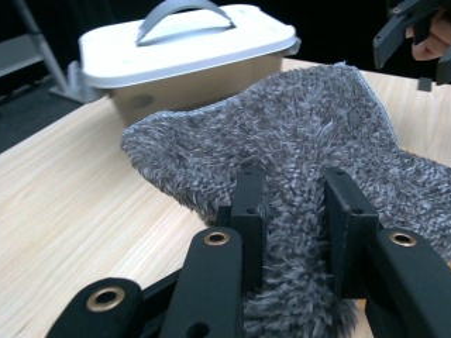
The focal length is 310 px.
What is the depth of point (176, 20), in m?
0.396
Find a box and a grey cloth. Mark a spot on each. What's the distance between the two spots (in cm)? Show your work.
Box: pixel (198, 59), depth ≈ 31.0 cm
Grey cloth: pixel (303, 124), depth ≈ 14.3 cm
Gap in the image plane ≈ 12.4 cm
Depth gap = 31.0 - 14.3 = 16.7 cm
Total distance = √(gap in the image plane² + depth gap²) = √(12.4² + 16.7²) = 20.8 cm
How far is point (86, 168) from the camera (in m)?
0.397
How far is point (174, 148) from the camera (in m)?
0.134
